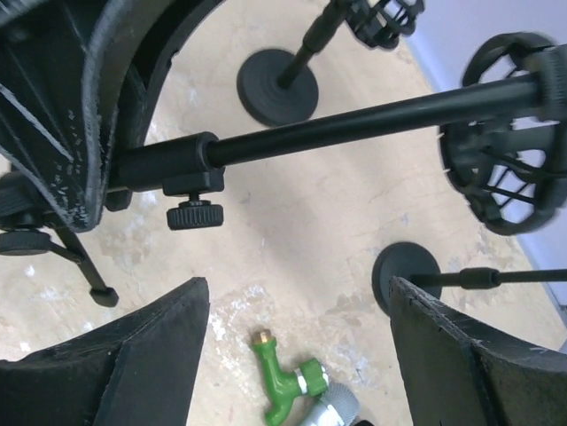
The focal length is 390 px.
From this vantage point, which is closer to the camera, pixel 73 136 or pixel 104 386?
pixel 104 386

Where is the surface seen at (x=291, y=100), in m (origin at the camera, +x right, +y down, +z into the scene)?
(0.010, -0.144, 0.497)

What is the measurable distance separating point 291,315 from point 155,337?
1.258ft

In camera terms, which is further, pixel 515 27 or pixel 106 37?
pixel 515 27

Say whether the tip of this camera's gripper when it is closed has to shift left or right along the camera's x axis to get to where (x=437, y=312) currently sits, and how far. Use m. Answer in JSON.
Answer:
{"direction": "right", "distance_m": 0.035}

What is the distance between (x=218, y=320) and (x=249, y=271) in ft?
0.21

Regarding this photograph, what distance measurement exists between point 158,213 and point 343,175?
24.4 cm

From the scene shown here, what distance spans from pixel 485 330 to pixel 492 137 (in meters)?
0.12

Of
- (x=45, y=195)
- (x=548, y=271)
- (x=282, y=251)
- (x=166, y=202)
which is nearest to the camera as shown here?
(x=45, y=195)

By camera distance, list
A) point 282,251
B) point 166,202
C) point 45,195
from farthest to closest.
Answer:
point 282,251, point 166,202, point 45,195

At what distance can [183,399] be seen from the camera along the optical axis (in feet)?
0.38

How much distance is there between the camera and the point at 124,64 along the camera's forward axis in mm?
131

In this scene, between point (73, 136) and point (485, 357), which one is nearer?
point (485, 357)

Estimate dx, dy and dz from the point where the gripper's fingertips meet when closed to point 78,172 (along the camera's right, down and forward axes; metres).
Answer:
(-0.087, -0.044, 0.008)

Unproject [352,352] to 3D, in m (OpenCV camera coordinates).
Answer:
(0.087, 0.177, 0.480)

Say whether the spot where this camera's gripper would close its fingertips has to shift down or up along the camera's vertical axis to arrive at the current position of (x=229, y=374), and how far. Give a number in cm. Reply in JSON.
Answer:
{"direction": "down", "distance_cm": 15.1}

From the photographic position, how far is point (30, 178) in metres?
0.17

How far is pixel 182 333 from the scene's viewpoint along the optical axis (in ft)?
0.37

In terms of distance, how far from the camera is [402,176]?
1.835 ft

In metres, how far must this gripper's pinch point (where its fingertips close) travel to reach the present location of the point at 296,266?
0.33

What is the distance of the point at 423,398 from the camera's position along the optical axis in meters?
0.10

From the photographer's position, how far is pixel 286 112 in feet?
1.62

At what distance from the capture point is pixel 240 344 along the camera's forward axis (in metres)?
0.44

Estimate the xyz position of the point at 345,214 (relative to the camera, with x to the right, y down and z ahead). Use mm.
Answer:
(84, 2, 514)

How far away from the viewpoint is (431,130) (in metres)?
0.59

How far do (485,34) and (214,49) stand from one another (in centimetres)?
38.1

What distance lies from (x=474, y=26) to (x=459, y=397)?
0.61 meters
